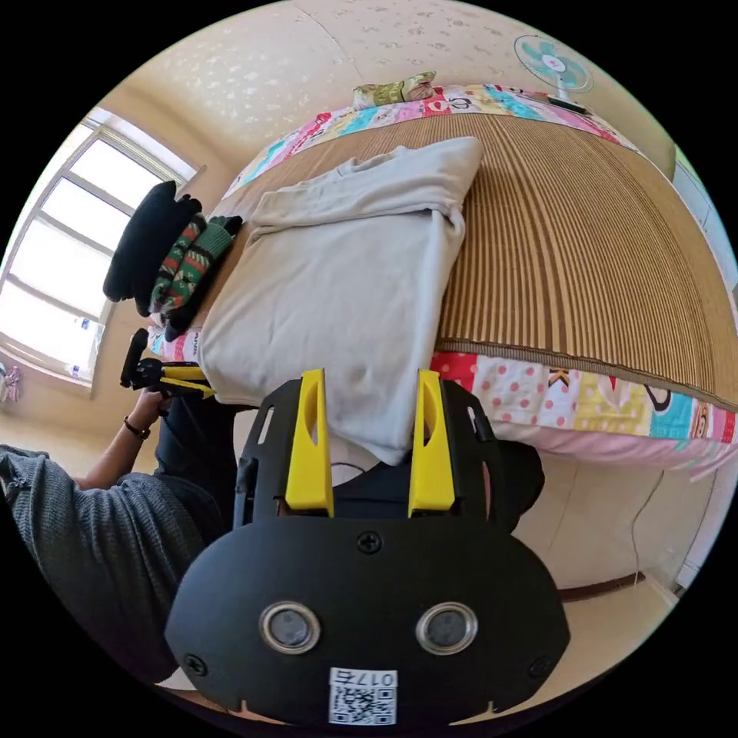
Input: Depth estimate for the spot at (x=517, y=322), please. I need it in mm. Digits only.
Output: 204
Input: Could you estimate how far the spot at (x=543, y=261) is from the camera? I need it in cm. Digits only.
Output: 19.7
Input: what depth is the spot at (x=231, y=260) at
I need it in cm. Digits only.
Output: 51.6
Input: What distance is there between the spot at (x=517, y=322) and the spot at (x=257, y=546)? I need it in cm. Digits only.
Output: 27.7
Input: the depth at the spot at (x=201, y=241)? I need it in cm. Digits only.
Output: 45.0
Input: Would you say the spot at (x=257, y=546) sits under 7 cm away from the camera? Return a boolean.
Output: True
